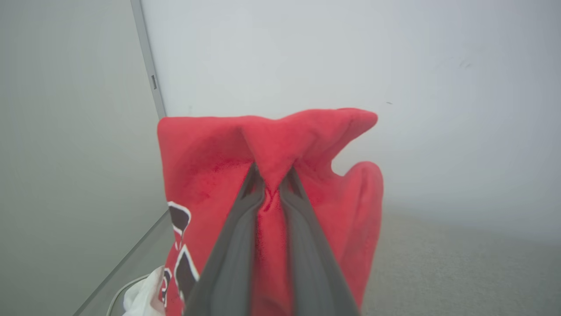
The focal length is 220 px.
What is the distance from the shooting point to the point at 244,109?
22.59 inches

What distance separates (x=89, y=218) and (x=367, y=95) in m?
0.69

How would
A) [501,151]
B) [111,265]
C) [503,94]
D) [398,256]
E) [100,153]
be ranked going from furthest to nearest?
1. [111,265]
2. [100,153]
3. [501,151]
4. [503,94]
5. [398,256]

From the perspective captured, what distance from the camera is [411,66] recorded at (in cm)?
39.9

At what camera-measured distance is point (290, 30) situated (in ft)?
1.46

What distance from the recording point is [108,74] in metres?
0.46

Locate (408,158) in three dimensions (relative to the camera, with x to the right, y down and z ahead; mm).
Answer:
(296, 16, 482)

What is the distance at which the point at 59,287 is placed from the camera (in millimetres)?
445

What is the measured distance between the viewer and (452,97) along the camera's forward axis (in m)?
0.40

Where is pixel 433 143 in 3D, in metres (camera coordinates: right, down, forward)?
(0.331, -0.017, 0.449)

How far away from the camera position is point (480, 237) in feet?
1.15

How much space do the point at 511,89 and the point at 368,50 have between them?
262mm

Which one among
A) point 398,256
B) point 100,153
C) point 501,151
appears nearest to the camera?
point 398,256

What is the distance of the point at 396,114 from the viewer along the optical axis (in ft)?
1.47

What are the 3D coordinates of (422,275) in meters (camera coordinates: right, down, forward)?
(0.197, 0.170, 0.284)

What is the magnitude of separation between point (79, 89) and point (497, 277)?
77.5 centimetres

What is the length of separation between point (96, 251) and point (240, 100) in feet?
1.73

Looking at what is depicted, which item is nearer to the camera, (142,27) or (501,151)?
(501,151)

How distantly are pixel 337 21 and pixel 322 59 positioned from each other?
0.07 metres

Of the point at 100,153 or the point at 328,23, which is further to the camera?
the point at 100,153

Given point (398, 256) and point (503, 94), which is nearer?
point (398, 256)

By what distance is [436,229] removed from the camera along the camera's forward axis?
1.186ft

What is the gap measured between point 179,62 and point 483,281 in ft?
2.47
